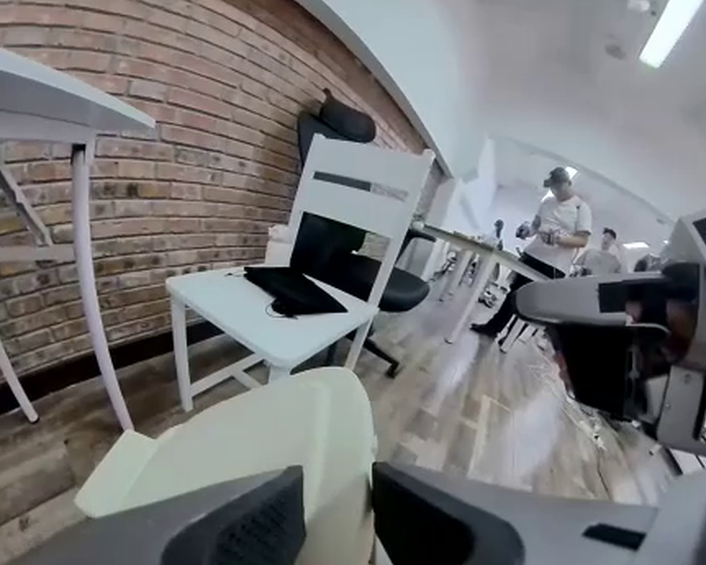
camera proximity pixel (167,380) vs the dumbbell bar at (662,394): dumbbell bar not visible
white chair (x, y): (253,325)
